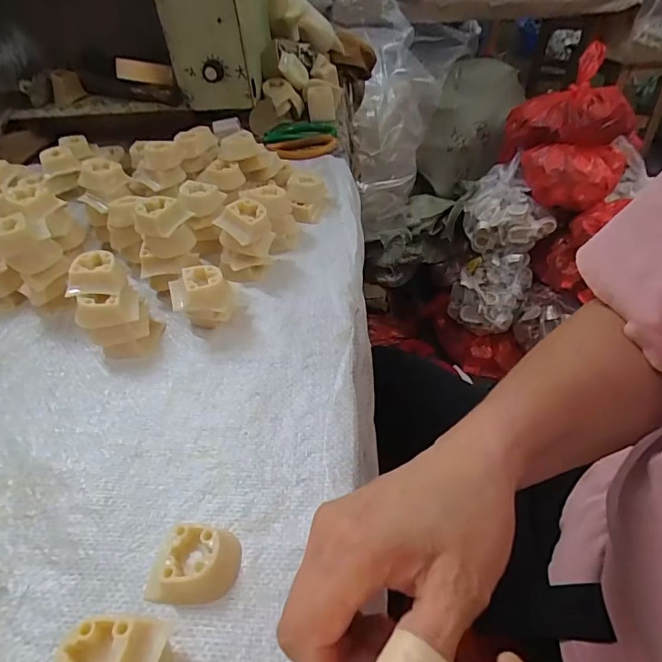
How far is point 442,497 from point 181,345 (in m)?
0.262

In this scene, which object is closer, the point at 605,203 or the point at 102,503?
the point at 102,503

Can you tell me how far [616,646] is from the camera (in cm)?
27.5

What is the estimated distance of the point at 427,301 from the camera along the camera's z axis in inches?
53.13

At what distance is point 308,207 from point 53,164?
10.43 inches

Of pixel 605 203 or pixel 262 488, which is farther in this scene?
pixel 605 203

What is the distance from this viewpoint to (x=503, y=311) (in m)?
1.189

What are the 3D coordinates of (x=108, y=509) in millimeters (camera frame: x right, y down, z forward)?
(-132, 106, 279)

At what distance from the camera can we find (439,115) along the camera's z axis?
1.288 m

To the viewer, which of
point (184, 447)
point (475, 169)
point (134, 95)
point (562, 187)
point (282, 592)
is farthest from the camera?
point (475, 169)

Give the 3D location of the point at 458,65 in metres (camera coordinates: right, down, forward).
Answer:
(0.369, -0.766, 1.356)

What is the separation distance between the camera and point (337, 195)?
53.2 centimetres

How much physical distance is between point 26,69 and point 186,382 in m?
0.612

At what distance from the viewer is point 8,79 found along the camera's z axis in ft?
2.153

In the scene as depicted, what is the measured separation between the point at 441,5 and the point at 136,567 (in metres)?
1.634

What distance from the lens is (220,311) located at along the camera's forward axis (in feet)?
1.199

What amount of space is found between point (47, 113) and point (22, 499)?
0.608 metres

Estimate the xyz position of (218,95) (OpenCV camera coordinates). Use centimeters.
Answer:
(-15.2, -31.8, 63.5)

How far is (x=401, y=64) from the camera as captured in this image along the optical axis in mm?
1167

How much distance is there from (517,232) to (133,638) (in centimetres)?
113.6

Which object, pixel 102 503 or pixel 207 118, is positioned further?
pixel 207 118

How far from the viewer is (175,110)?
0.657 meters

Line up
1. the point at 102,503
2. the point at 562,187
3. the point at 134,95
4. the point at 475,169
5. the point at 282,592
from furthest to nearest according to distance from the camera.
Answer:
1. the point at 475,169
2. the point at 562,187
3. the point at 134,95
4. the point at 102,503
5. the point at 282,592
